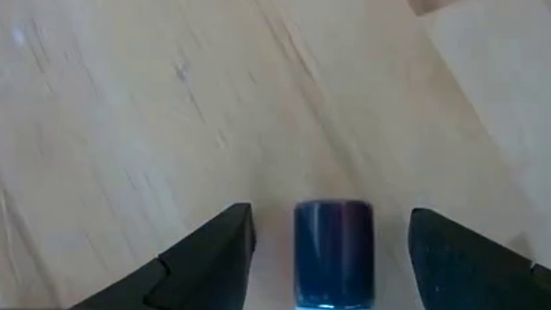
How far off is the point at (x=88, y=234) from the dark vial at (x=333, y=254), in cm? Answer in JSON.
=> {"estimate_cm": 6.0}
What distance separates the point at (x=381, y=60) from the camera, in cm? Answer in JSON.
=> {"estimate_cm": 12.5}
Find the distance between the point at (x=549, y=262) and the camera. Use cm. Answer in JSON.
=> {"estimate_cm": 11.2}
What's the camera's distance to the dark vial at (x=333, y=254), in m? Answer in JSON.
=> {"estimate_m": 0.095}
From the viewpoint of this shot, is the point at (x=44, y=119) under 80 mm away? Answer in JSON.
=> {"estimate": false}
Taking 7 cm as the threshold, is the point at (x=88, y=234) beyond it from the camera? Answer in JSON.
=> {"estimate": true}
